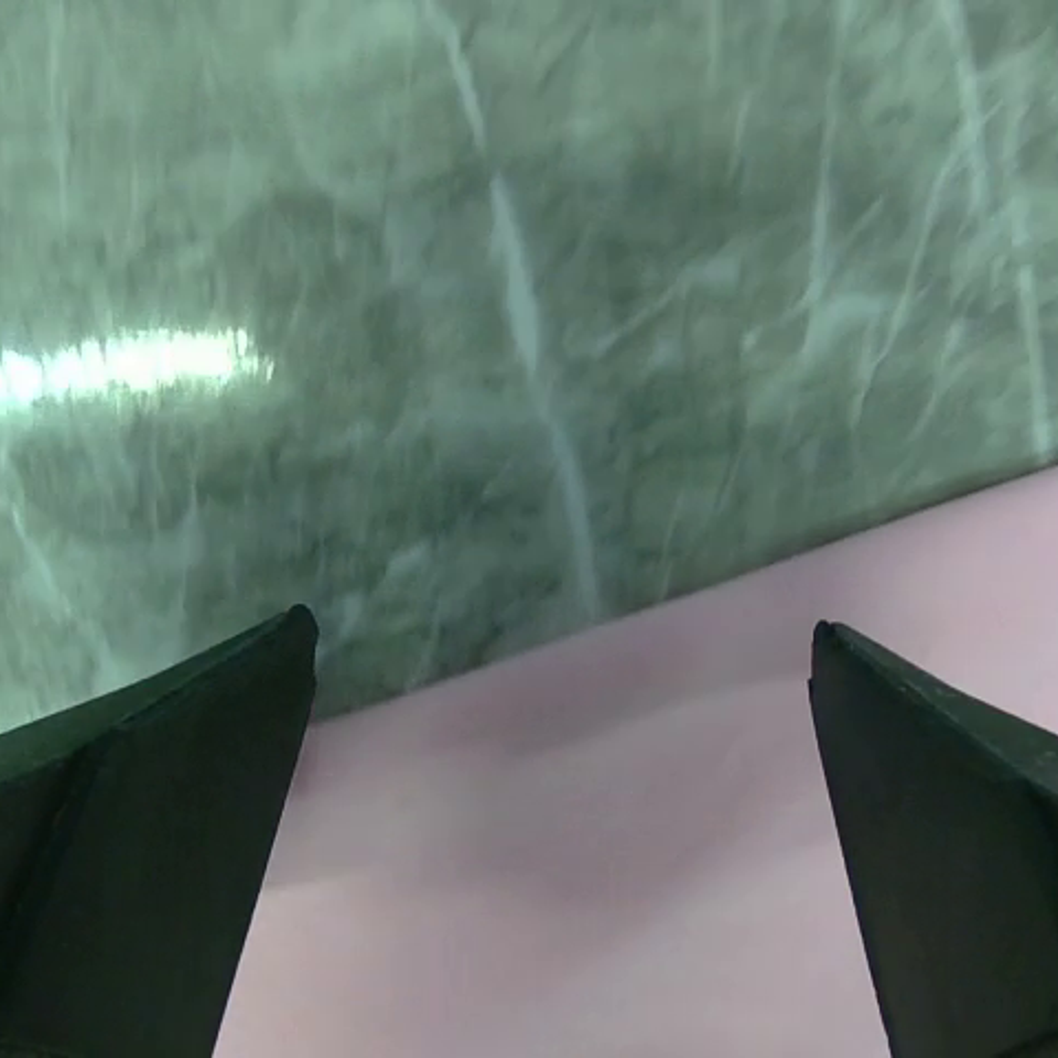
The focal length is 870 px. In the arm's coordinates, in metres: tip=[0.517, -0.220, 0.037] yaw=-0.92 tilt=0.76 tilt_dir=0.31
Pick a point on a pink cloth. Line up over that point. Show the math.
Pink cloth: pixel (565, 854)
Spot straight below the gripper: (533, 608)
Offset right in the picture ≈ 0.006 m
Offset up in the picture ≈ -0.055 m
Picture right, in the arm's axes = (cos(yaw), sin(yaw)) = (cos(-0.92), sin(-0.92)) = (0.606, -0.796)
Picture up, in the arm's axes = (-sin(yaw), cos(yaw)) = (0.796, 0.606)
Move = offset right × picture right + offset up × picture up = 0.006 × (0.606, -0.796) + (-0.055) × (0.796, 0.606) = (-0.040, -0.038) m
Target = tip + move = (0.517, -0.220) + (-0.040, -0.038) = (0.477, -0.258) m
Distance to move = √((-0.040)² + (-0.038)²) = 0.055 m
Lined up to begin with (within 0.02 m)? 0.055 ≥ 0.02, so no
